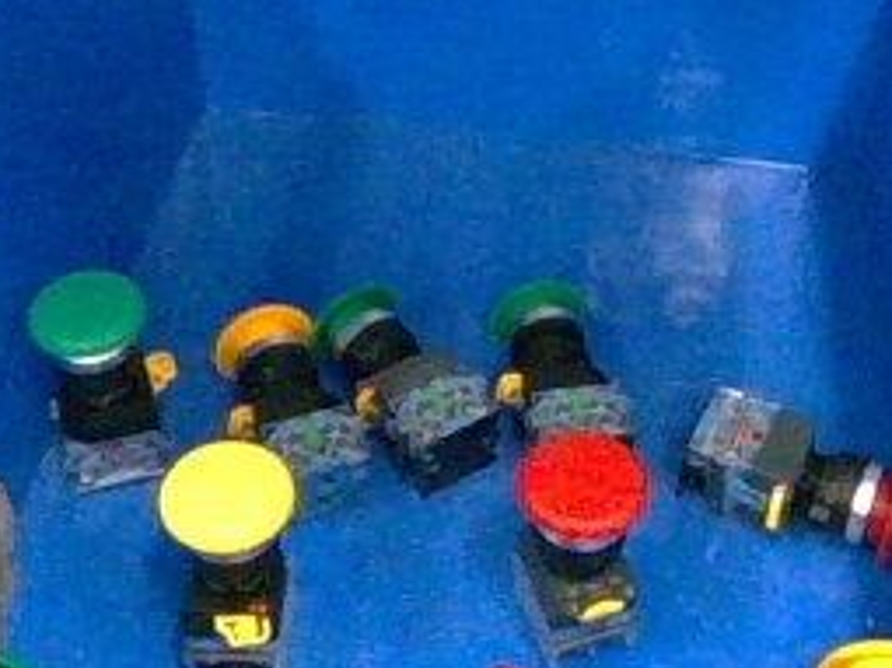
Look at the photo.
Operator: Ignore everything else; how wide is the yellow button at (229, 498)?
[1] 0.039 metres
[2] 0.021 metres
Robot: [1]
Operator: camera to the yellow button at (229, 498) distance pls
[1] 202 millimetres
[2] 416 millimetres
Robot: [2]
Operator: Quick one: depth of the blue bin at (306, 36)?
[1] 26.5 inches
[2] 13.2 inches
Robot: [1]
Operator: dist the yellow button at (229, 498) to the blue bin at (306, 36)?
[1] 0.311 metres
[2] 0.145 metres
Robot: [1]
